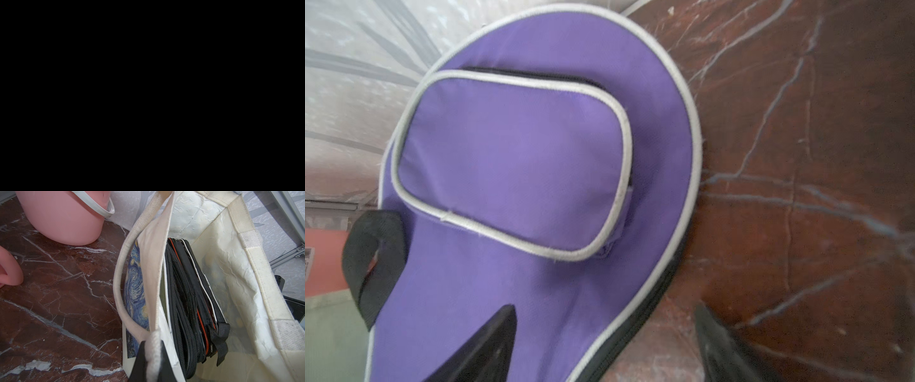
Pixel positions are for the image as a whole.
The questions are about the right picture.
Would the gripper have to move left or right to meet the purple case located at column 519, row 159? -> left
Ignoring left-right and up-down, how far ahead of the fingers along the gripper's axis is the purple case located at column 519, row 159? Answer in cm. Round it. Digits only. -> 4
